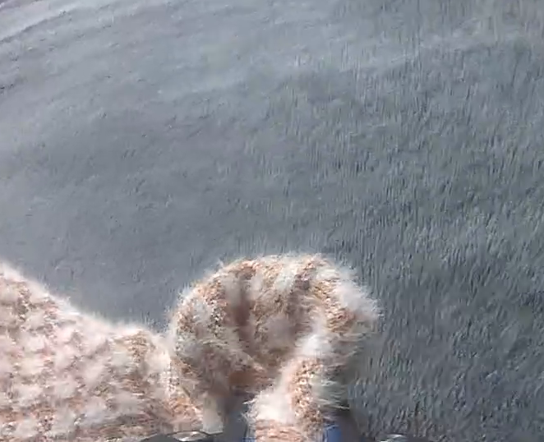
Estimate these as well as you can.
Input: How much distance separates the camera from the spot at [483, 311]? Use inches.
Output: roughly 7.0 in
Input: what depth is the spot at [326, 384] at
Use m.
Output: roughly 0.130 m
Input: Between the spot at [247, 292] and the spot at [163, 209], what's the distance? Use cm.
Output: roughly 10.1 cm
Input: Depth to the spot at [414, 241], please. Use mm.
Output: roughly 201 mm
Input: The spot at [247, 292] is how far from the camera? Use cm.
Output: roughly 15.2 cm
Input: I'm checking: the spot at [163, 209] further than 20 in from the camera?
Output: nope
